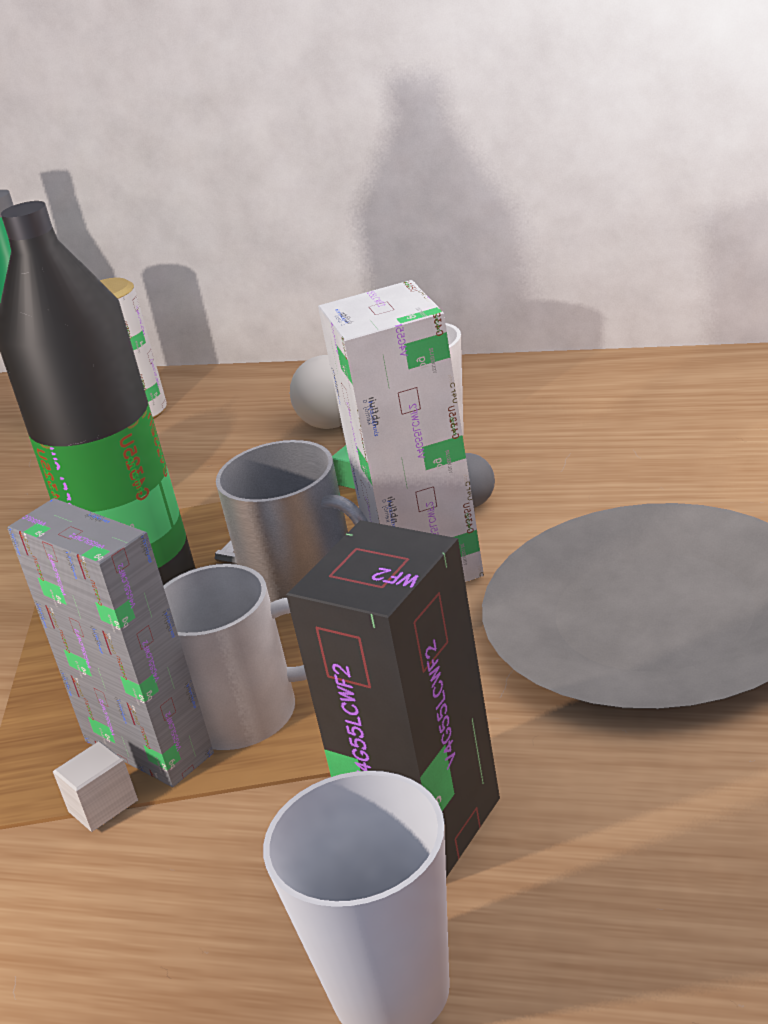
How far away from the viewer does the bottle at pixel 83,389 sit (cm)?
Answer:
I'd say 92.2 cm.
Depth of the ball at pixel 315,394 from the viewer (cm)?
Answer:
Maybe 120.1 cm.
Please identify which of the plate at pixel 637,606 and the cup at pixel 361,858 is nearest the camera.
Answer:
The nearer one is the cup.
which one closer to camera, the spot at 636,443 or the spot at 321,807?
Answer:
Should be the spot at 321,807.
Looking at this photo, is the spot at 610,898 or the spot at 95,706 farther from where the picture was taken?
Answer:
The spot at 95,706 sits farther back.
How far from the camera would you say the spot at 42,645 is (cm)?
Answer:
101.7 cm.
